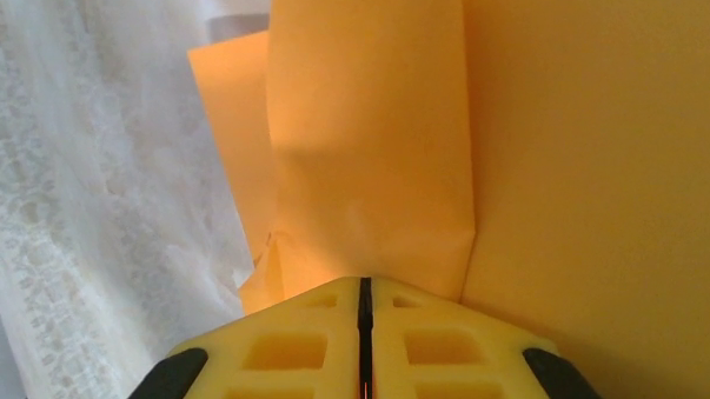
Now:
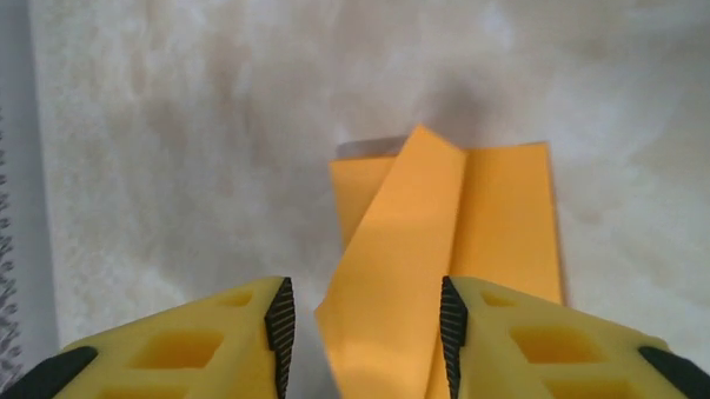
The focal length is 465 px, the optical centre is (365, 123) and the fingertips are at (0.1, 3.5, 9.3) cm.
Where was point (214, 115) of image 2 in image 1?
[47, 7]
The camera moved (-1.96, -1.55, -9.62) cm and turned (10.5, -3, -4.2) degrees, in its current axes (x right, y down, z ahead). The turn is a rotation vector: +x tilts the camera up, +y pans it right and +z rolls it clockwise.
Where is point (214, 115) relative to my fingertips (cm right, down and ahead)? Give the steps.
Match in image 1: (47, 7)
Lens distortion: small
With the camera's turn undone = (47, 7) rotated by (-10.5, 3, 4.2) degrees = (96, 76)
Parallax in x = 96 - 214 = -118 px
Pixels from centre = 96 - 365 = -269 px
Depth = (focal length * move right - pixels from centre * move ahead) / parallax = (465 * (-1.96) - (-269) * (-9.62)) / (-118) = (-911.4 - 2587.78) / (-118) = -3499.18 / (-118) = 29.7 cm
Right of the camera = (x - centre x) * depth / focal length = (214 - 365) * 29.7 / 465 = -9.6 cm
Down from the camera = (y - centre y) * depth / focal length = (115 - 123) * 29.7 / 465 = -0.5 cm
Offset = (right, down, depth) - fingertips = (-9.6, -0.5, 29.7) - (0.1, 3.5, 9.3) = (-9.7, -4.0, 20.4) cm
Is that point where the fingertips would close? no
